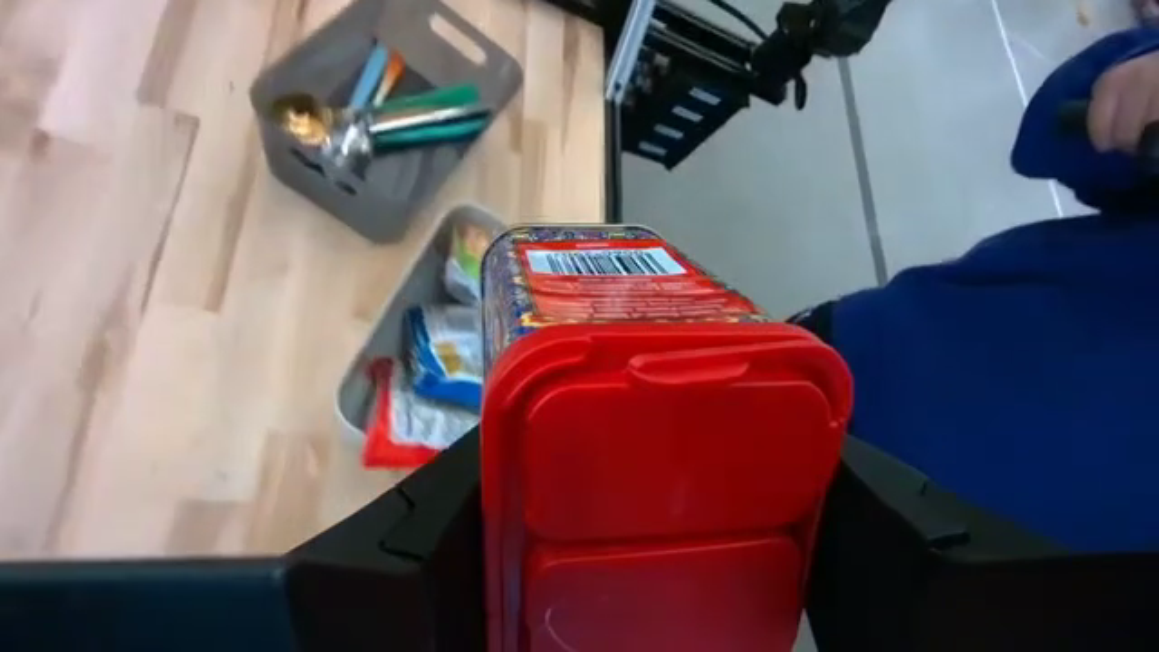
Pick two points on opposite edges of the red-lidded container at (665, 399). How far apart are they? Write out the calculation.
True size ≈ 4.4 cm
Edges: (482, 439), (839, 439)
Size in the image = 839 − 482 = 357 px
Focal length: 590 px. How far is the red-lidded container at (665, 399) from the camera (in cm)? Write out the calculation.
Distance = focal length × true size / size in the image = 590 × 4.4 / 357 = 7.3 cm
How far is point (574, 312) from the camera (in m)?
0.078
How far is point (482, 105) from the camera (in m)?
0.546
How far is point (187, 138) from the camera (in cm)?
44.4
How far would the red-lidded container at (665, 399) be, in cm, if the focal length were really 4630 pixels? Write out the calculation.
Distance = focal length × true size / size in the image = 4630 × 4.4 / 357 = 57.1 cm
